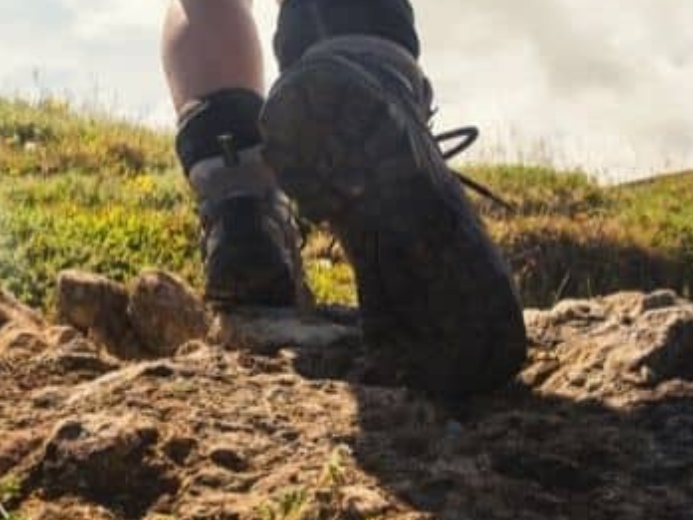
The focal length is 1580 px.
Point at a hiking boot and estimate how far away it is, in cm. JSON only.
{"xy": [395, 216], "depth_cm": 99.0}
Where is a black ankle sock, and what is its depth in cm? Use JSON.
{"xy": [343, 10], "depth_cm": 110.2}
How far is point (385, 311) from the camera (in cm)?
102.3
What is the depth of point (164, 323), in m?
1.372
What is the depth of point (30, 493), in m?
0.951
